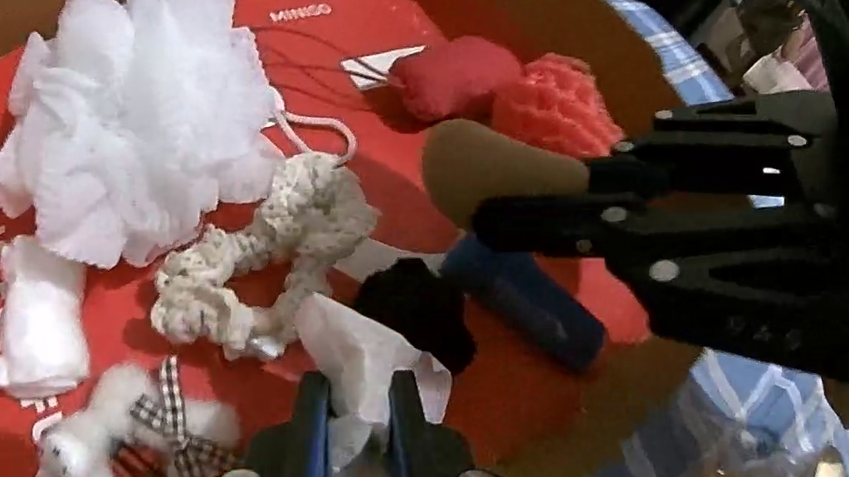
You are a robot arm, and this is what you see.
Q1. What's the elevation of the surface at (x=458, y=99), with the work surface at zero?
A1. It's 2.1 cm up.

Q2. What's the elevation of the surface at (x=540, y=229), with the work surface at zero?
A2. Its height is 5.8 cm.

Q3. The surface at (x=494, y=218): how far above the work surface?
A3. Its height is 4.6 cm.

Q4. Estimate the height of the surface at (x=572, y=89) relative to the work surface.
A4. Its height is 5.5 cm.

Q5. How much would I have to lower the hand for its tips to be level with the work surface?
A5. The drop is 3.6 cm.

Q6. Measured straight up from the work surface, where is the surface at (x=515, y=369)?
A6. It's 0.0 cm up.

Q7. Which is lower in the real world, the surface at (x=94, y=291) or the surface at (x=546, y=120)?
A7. It's the surface at (x=94, y=291).

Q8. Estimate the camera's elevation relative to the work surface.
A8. The camera is at 16.3 cm.

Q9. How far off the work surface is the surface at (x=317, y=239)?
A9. It's 3.2 cm up.

